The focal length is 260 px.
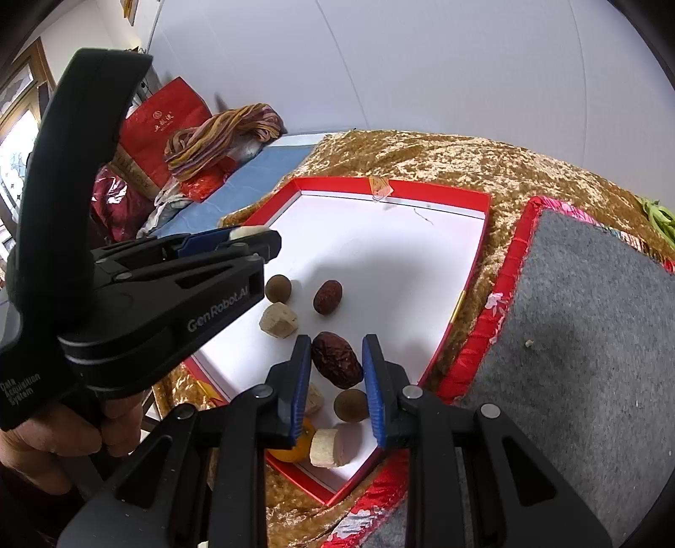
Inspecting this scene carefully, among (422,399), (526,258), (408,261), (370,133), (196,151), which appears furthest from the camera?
(196,151)

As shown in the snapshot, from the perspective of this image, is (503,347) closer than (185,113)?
Yes

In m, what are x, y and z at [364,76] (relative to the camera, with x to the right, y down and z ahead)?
(0.055, -0.361, 0.354)

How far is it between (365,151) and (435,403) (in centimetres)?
39.1

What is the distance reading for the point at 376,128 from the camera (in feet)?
1.44

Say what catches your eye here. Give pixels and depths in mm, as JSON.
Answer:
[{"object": "wrinkled dark-red date", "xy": [338, 359], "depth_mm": 112}]

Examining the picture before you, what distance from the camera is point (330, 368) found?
112 millimetres

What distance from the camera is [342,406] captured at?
14.5 centimetres

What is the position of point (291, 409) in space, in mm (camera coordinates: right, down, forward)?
(-13, 40, 72)

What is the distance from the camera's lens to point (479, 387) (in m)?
0.13

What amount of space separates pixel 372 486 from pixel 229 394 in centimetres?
14.0

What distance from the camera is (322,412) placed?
157 mm

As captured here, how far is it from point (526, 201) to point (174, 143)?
74.8 centimetres

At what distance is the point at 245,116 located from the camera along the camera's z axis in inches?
21.87

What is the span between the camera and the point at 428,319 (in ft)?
0.58

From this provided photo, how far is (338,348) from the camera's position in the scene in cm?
11.6

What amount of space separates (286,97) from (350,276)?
549mm

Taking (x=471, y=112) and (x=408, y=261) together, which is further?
(x=471, y=112)
